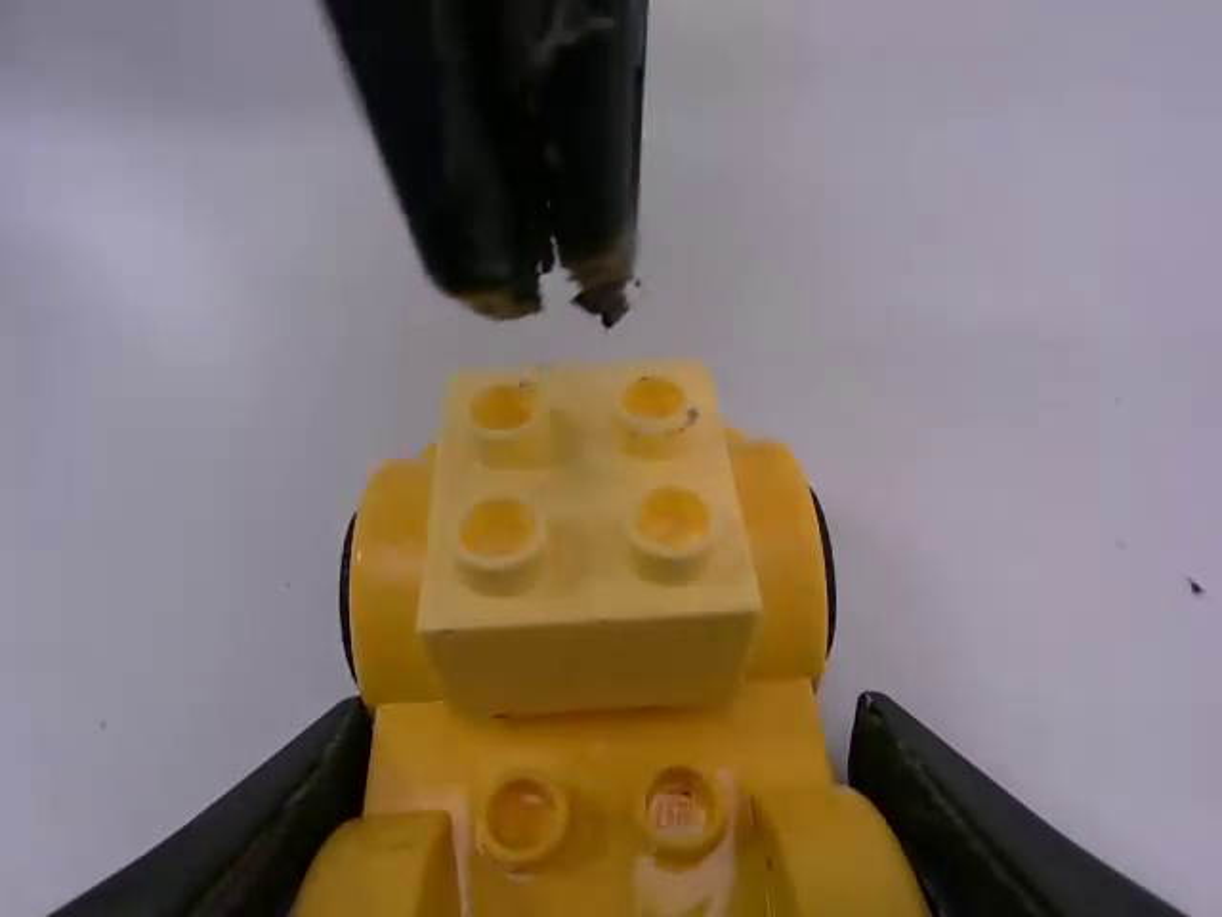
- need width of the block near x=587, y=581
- roughly 1.3 in
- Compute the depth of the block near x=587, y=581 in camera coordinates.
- roughly 2.9 in
